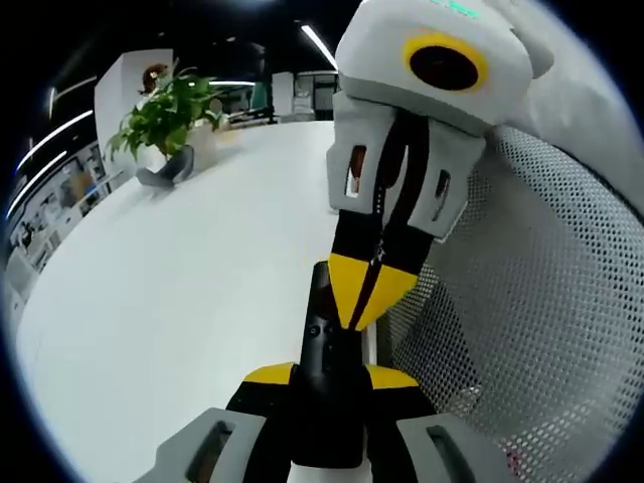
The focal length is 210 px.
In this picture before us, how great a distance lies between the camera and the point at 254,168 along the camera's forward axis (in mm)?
420

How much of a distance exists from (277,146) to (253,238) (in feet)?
1.649

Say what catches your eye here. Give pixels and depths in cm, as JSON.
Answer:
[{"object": "grey pot", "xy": [180, 165], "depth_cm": 40.4}, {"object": "broad white table", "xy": [171, 302], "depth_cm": 15.8}]

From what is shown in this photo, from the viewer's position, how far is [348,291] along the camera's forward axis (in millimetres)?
113

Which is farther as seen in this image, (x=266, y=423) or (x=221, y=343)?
(x=221, y=343)

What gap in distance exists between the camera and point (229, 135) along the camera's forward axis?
56.7cm

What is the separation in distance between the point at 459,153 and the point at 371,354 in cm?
13.1

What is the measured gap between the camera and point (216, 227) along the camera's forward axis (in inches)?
9.69

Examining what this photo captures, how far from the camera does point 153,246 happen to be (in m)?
0.223

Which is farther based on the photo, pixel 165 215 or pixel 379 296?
pixel 165 215

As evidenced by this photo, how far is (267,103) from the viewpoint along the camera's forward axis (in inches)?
48.95

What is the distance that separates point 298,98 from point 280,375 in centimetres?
649.3

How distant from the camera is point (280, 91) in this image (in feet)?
13.897

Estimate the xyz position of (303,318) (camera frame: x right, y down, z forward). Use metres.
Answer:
(-0.023, 0.044, 0.155)

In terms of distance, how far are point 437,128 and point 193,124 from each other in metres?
0.591

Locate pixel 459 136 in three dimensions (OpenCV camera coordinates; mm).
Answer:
(61, -60, 77)

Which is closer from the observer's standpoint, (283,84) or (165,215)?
(165,215)

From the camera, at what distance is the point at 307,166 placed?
41.3 cm
